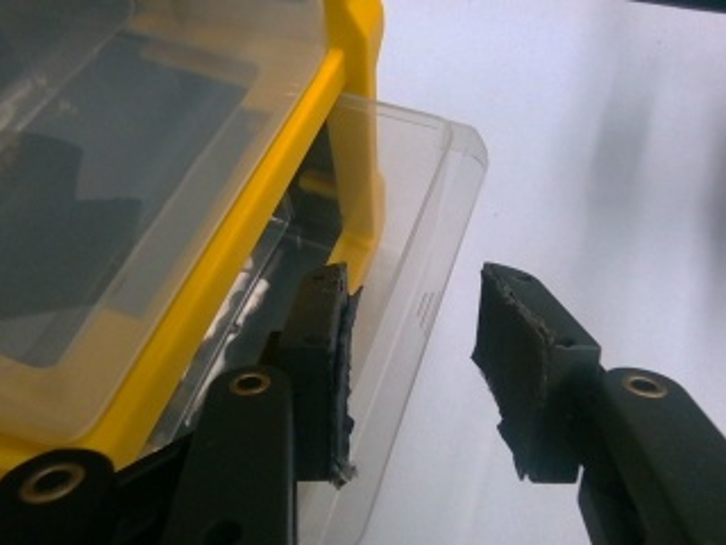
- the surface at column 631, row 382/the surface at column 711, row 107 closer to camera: The surface at column 631, row 382.
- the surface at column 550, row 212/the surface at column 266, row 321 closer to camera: The surface at column 266, row 321.
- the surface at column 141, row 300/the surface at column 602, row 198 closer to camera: The surface at column 141, row 300.
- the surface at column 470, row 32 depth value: 13 inches.
